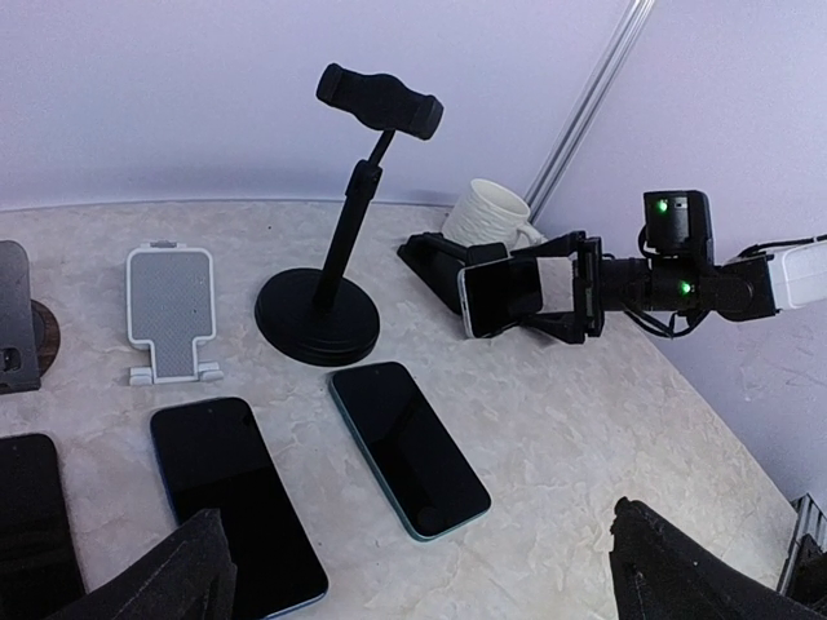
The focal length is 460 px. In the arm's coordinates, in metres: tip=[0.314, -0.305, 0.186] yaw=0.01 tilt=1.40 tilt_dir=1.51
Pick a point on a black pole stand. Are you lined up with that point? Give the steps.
Black pole stand: pixel (323, 310)
Where the gripper would land if lowered straight down: below the picture
Offset right in the picture ≈ -0.023 m
Offset up in the picture ≈ 0.267 m
Picture right, in the arm's axes = (cos(yaw), sin(yaw)) = (cos(0.01), sin(0.01)) = (1.000, 0.010)
Picture up, in the arm's axes = (-sin(yaw), cos(yaw)) = (-0.010, 1.000)
Move = offset right × picture right + offset up × picture up = -0.023 × (1.000, 0.010) + 0.267 × (-0.010, 1.000) = (-0.026, 0.267) m
Goal = tip + move = (0.314, -0.305) + (-0.026, 0.267) = (0.288, -0.038) m
Length of the move = √((-0.026)² + 0.267²) = 0.268 m
Lined up (within 0.02 m)? 0.268 ≥ 0.02, so no
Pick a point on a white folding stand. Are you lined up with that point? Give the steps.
White folding stand: pixel (168, 310)
Where the gripper would land if lowered straight down: below the picture
Offset right in the picture ≈ -0.133 m
Offset up in the picture ≈ 0.189 m
Picture right, in the arm's axes = (cos(yaw), sin(yaw)) = (cos(0.01), sin(0.01)) = (1.000, 0.010)
Picture up, in the arm's axes = (-sin(yaw), cos(yaw)) = (-0.010, 1.000)
Move = offset right × picture right + offset up × picture up = -0.133 × (1.000, 0.010) + 0.189 × (-0.010, 1.000) = (-0.135, 0.188) m
Goal = tip + move = (0.314, -0.305) + (-0.135, 0.188) = (0.179, -0.117) m
Length of the move = √((-0.135)² + 0.188²) = 0.231 m
Lined up (within 0.02 m)? 0.231 ≥ 0.02, so no
